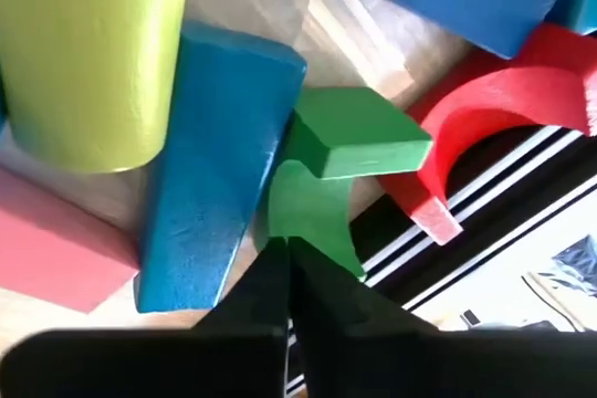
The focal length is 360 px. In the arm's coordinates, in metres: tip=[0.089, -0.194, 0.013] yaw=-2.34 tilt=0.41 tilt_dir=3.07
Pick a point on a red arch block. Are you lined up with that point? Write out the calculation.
Red arch block: at (498, 105)
Where the gripper would land: (275, 243)
Error right in the picture ≈ 0.068 m
Error up in the picture ≈ 0.039 m
Picture right, in the arm's axes = (cos(yaw), sin(yaw)) = (cos(-2.34), sin(-2.34)) = (-0.696, -0.718)
Picture up, in the arm's axes = (-sin(yaw), cos(yaw)) = (0.718, -0.696)
Move = error right * picture right + error up * picture up = 0.068 * (-0.696, -0.718) + 0.039 * (0.718, -0.696) = (-0.019, -0.076) m
New position = tip + move = (0.089, -0.194) + (-0.019, -0.076) = (0.070, -0.270) m
Length of the move = sqrt((-0.019)^2 + (-0.076)^2) = 0.078 m
Lined up (within 0.02 m)? 0.078 >= 0.02, so no
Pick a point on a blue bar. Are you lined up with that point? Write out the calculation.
Blue bar: at (210, 188)
Where the gripper would land: (275, 243)
Error right in the picture ≈ -0.020 m
Error up in the picture ≈ 0.028 m
Picture right, in the arm's axes = (cos(yaw), sin(yaw)) = (cos(-2.34), sin(-2.34)) = (-0.696, -0.718)
Picture up, in the arm's axes = (-sin(yaw), cos(yaw)) = (0.718, -0.696)
Move = error right * picture right + error up * picture up = -0.020 * (-0.696, -0.718) + 0.028 * (0.718, -0.696) = (0.034, -0.005) m
New position = tip + move = (0.089, -0.194) + (0.034, -0.005) = (0.123, -0.199) m
Length of the move = sqrt(0.034^2 + (-0.005)^2) = 0.034 m
Lined up (within 0.02 m)? 0.034 >= 0.02, so no
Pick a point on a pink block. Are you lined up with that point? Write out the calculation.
Pink block: at (33, 249)
Where the gripper would land: (275, 243)
Error right in the picture ≈ -0.065 m
Error up in the picture ≈ 0.017 m
Picture right, in the arm's axes = (cos(yaw), sin(yaw)) = (cos(-2.34), sin(-2.34)) = (-0.696, -0.718)
Picture up, in the arm's axes = (-sin(yaw), cos(yaw)) = (0.718, -0.696)
Move = error right * picture right + error up * picture up = -0.065 * (-0.696, -0.718) + 0.017 * (0.718, -0.696) = (0.057, 0.035) m
New position = tip + move = (0.089, -0.194) + (0.057, 0.035) = (0.146, -0.159) m
Length of the move = sqrt(0.057^2 + 0.035^2) = 0.067 m
Lined up (within 0.02 m)? 0.067 >= 0.02, so no
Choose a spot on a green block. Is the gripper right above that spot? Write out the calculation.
Green block: at (321, 188)
Where the gripper would land: (275, 243)
Error right in the picture ≈ 0.015 m
Error up in the picture ≈ 0.017 m
Picture right, in the arm's axes = (cos(yaw), sin(yaw)) = (cos(-2.34), sin(-2.34)) = (-0.696, -0.718)
Picture up, in the arm's axes = (-sin(yaw), cos(yaw)) = (0.718, -0.696)
Move = error right * picture right + error up * picture up = 0.015 * (-0.696, -0.718) + 0.017 * (0.718, -0.696) = (0.002, -0.023) m
New position = tip + move = (0.089, -0.194) + (0.002, -0.023) = (0.091, -0.217) m
Length of the move = sqrt(0.002^2 + (-0.023)^2) = 0.023 m
Lined up (within 0.02 m)? 0.023 >= 0.02, so no
